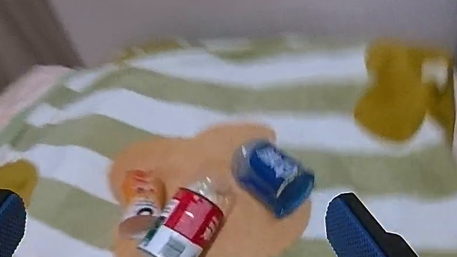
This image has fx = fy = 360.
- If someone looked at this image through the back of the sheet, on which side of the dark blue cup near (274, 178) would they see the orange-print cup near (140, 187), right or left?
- right
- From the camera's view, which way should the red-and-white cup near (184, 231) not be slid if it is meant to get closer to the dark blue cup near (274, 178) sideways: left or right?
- left
